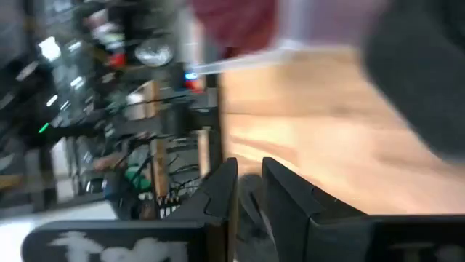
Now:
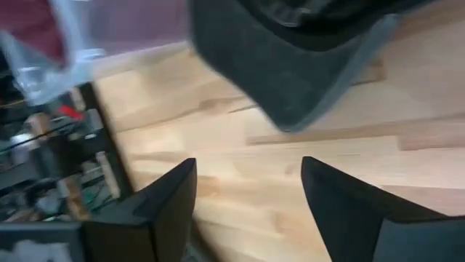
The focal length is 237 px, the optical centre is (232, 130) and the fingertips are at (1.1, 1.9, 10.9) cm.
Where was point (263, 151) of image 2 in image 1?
[393, 172]
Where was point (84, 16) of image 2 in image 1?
[305, 10]
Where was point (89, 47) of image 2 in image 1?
[297, 38]
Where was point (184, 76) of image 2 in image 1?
[323, 78]
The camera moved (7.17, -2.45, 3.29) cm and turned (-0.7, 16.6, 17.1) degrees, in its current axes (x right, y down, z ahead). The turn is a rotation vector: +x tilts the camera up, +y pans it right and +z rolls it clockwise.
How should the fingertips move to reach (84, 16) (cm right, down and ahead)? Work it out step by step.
Same point in image 1: (305, 10)
Lens distortion: small
With the camera's turn undone = (305, 10) rotated by (0.7, -16.6, -17.1) degrees = (198, 3)
Parallax in x = 198 − 84 = 114 px
Pixels from centre = 198 − 232 = -34 px
Depth = (focal length × move right − pixels from centre × move ahead) ÷ parallax = (237 × 7.17 − (-34) × 3.29) ÷ 114 = (1699.29 − (-111.86)) ÷ 114 = 1811.15 ÷ 114 = 15.9 cm
Right of the camera ≈ -10.1 cm
Down from the camera ≈ -7.8 cm
From the fingertips = (right, down, depth) − fingertips = (-10.1, -7.8, 15.9) − (1.1, 1.9, 10.9) = (-11.2, -9.7, 5.0) cm
Between the fingers? no
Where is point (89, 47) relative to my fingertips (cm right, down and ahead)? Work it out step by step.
Same point in image 1: (297, 38)
Lens distortion: small
With the camera's turn undone = (297, 38) rotated by (0.7, -16.6, -17.1) degrees = (198, 32)
Parallax in x = 198 − 89 = 109 px
Pixels from centre = 198 − 232 = -34 px
Depth = (focal length × move right − pixels from centre × move ahead) ÷ parallax = (237 × 7.17 − (-34) × 3.29) ÷ 109 = (1699.29 − (-111.86)) ÷ 109 = 1811.15 ÷ 109 = 16.6 cm
Right of the camera ≈ -10.2 cm
Down from the camera ≈ -5.9 cm
From the fingertips = (right, down, depth) − fingertips = (-10.2, -5.9, 16.6) − (1.1, 1.9, 10.9) = (-11.3, -7.8, 5.7) cm
Between the fingers? no
